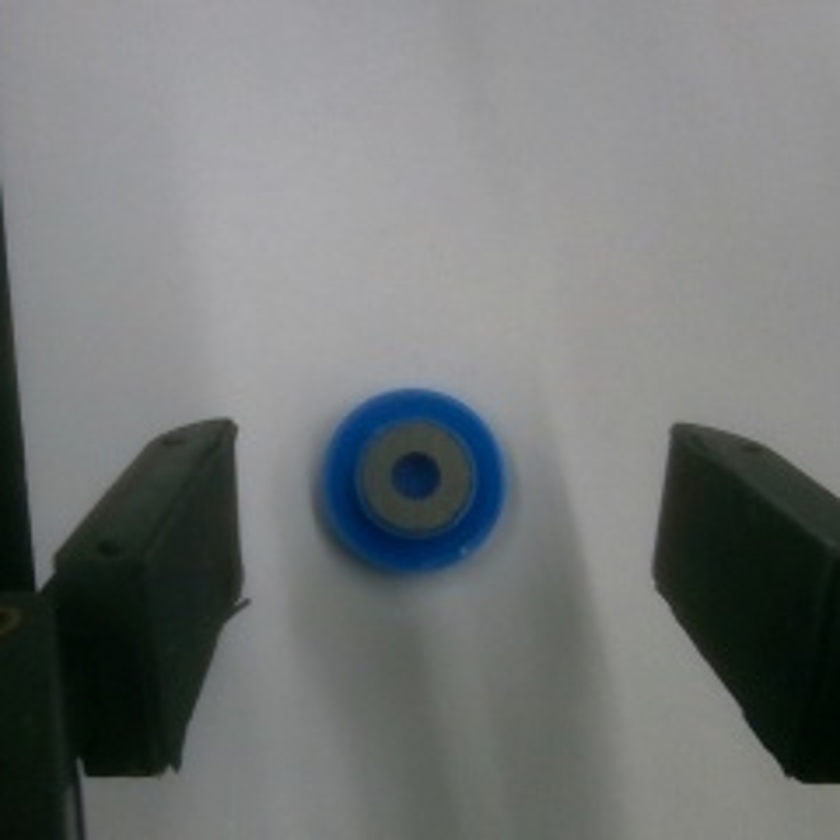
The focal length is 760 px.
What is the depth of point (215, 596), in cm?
9.0
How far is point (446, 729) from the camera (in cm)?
12.2
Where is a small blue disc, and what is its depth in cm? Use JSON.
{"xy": [414, 463], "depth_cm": 12.4}
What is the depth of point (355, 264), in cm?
13.7
